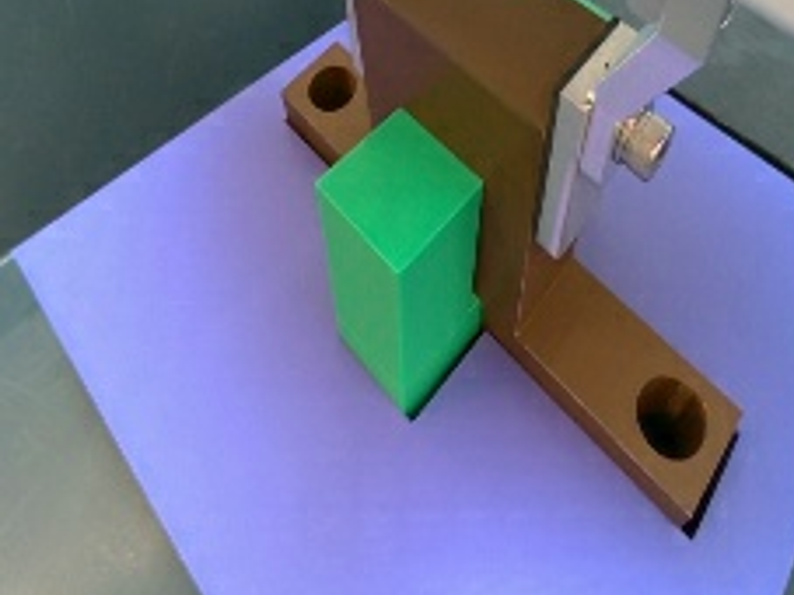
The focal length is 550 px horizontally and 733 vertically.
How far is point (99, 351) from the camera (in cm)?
16.7
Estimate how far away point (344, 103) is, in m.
0.23
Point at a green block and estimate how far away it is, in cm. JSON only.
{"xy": [407, 246], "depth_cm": 12.9}
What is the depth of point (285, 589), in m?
0.14
